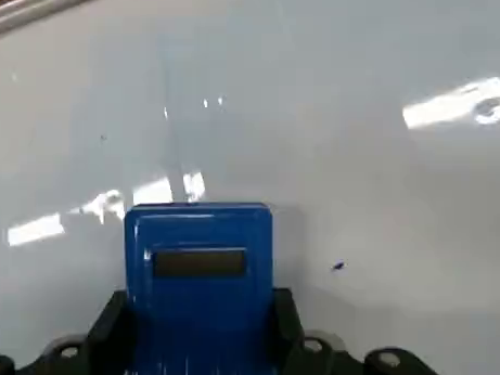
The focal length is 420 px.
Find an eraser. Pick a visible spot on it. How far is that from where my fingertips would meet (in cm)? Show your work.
Where the fingertips would meet: at (205, 303), depth: about 15.6 cm
Eraser: at (196, 269), depth: about 13.3 cm
Ahead = object depth - fingertip depth = 13.3 - 15.6 = -2.3 cm
Right of the fingertips: about -0.1 cm
Down from the fingertips: about -1.9 cm
Total distance = sqrt(ahead^2 + right^2 + down^2) = sqrt((-2.3)^2 + (-0.1)^2 + (-1.9)^2) = 3.0 cm
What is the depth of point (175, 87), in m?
0.189
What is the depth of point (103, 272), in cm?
18.9
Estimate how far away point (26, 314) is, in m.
0.197
